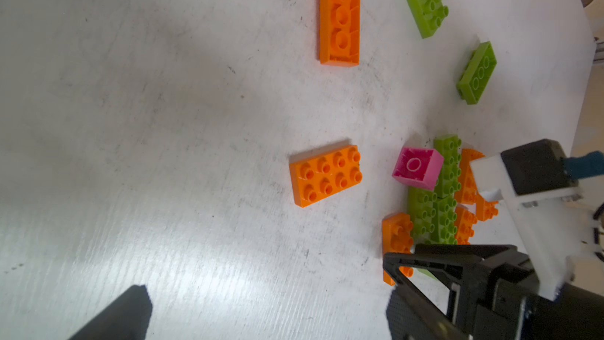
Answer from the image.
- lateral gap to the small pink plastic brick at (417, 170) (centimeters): right by 13.8
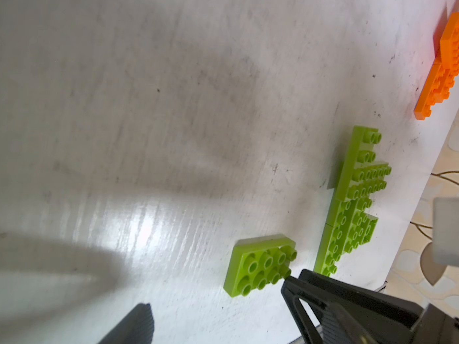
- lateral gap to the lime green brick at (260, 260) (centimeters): right by 1.6
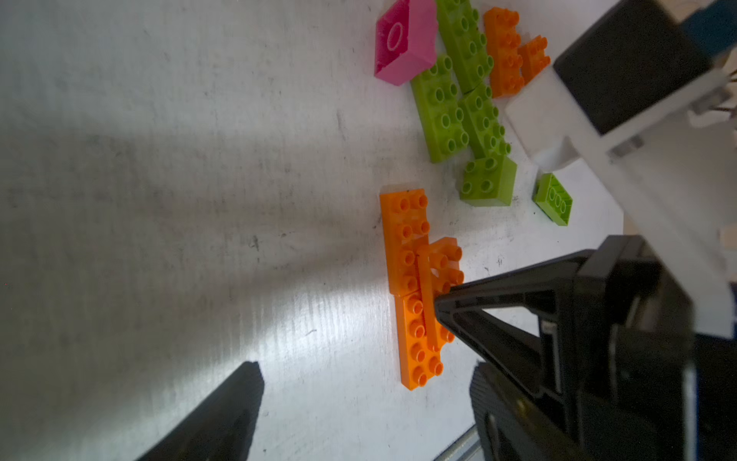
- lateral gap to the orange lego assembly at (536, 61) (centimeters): right by 16.1
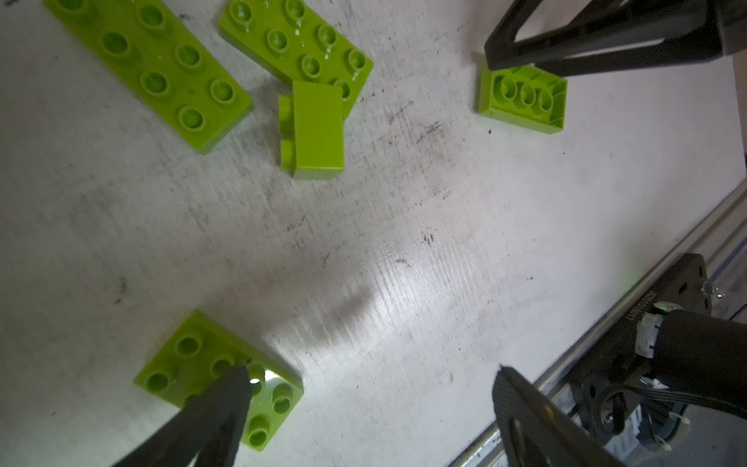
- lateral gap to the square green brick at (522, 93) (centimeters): right by 9.6
